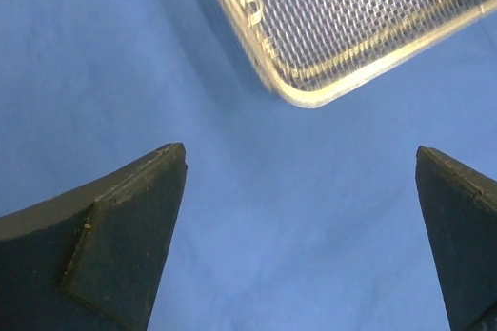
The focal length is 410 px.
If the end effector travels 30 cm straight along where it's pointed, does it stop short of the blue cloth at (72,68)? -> no
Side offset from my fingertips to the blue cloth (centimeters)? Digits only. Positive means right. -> -16.1
